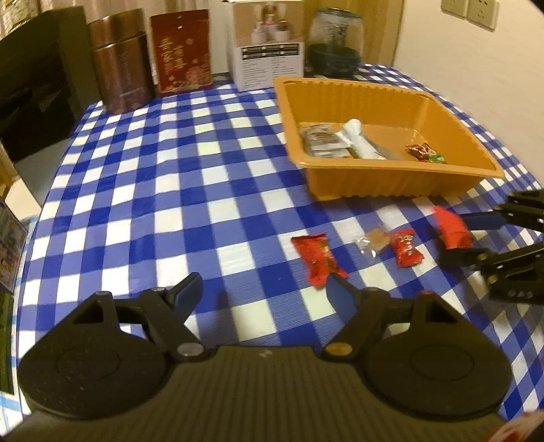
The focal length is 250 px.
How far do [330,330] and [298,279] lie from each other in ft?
0.160

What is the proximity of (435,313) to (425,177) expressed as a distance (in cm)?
19.7

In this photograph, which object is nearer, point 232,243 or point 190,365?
point 190,365

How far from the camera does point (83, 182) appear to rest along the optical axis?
10.57 inches

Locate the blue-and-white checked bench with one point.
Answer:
(153,190)

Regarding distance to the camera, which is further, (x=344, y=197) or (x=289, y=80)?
(x=289, y=80)

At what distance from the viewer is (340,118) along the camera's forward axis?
0.357m

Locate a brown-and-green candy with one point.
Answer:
[423,152]

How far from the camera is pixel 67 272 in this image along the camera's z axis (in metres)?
0.186

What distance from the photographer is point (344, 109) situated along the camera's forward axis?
348 millimetres

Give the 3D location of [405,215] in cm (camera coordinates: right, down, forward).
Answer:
(15.0, 0.1, 24.3)

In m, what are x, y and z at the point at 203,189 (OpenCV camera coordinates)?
(-0.065, -0.026, 0.263)

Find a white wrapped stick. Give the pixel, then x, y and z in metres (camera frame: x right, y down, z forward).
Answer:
(362,139), at (0.120, -0.092, 0.288)

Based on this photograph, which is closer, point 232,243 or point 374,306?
point 374,306

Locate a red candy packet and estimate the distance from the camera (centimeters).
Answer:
(318,260), 19.2 centimeters

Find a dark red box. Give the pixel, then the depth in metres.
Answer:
[182,51], 0.372 metres

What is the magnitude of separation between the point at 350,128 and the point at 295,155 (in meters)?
0.150

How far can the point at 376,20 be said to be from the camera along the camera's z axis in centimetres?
50.3

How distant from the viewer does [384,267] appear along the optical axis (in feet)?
0.673

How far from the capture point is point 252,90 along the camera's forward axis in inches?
17.73

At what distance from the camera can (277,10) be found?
0.335m

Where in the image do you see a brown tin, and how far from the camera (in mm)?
[121,61], 327 mm

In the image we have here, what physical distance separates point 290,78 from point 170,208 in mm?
246
